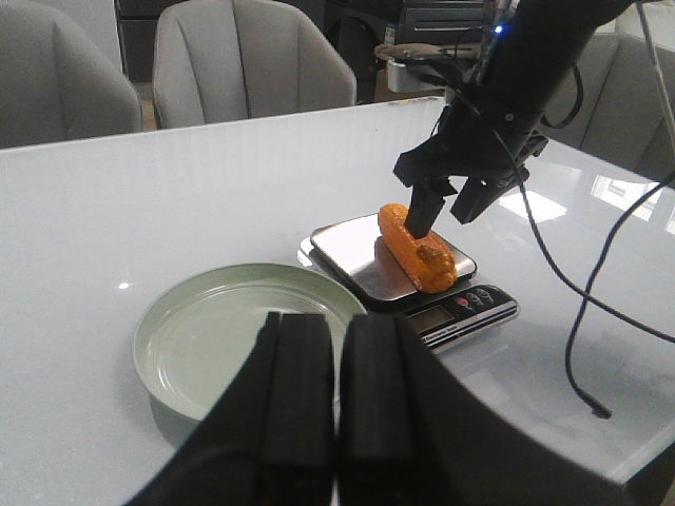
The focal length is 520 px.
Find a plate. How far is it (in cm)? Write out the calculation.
Location: (195, 336)
Edges: (137, 369), (349, 292)
Apparent span = √((349 − 137)² + (369 − 292)²) = 226 px
Physical span ≈ 19.4 cm
Distance from the camera = focal length × physical span / apparent span = 520 × 19.4 / 226 = 44.6 cm
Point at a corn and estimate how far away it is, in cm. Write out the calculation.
Location: (425, 258)
Edges: (396, 260), (435, 233)
Apparent span = √((435 − 396)² + (260 − 233)²) = 47 px
Physical span ≈ 4.7 cm
Distance from the camera = focal length × physical span / apparent span = 520 × 4.7 / 47 = 52.0 cm
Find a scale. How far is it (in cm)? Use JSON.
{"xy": [348, 250], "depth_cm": 53.8}
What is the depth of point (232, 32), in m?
1.23
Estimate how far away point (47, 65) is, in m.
1.00
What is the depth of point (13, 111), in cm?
100.8
